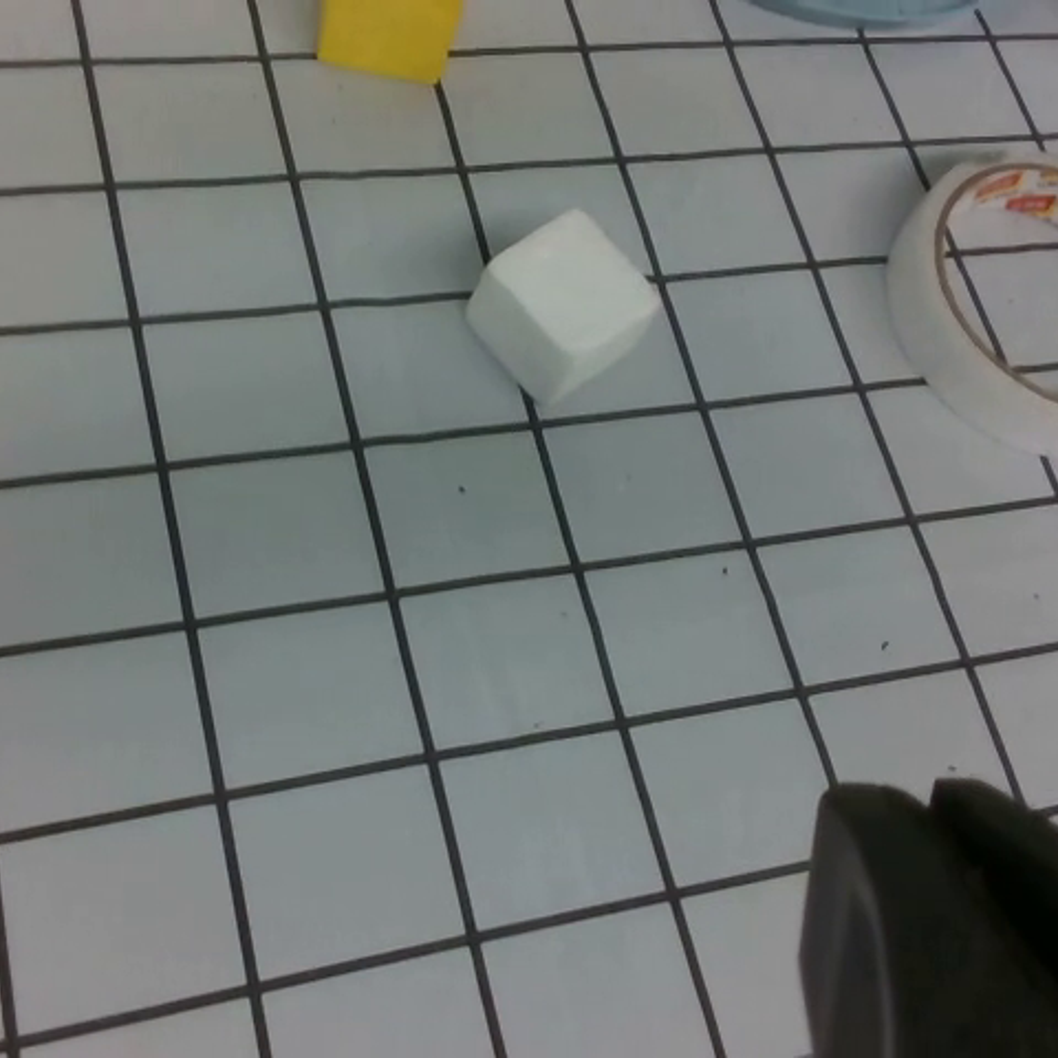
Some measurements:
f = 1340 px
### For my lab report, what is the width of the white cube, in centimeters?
4.3 cm

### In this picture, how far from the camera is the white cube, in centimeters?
35.5 cm

